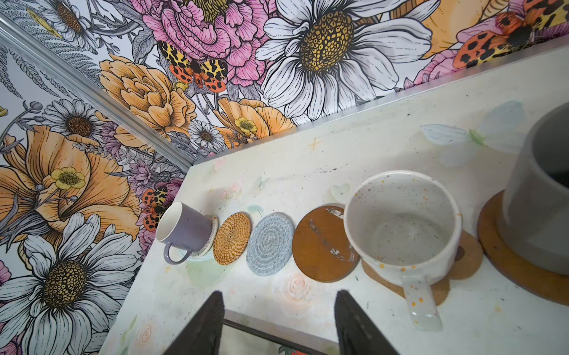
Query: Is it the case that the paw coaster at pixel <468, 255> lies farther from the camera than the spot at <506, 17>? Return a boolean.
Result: false
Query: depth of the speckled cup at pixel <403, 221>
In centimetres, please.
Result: 24.9cm
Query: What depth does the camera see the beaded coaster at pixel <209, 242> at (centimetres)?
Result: 45.6cm
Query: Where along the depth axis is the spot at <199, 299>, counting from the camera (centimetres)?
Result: 39.9cm
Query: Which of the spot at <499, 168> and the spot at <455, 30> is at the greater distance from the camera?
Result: the spot at <455, 30>
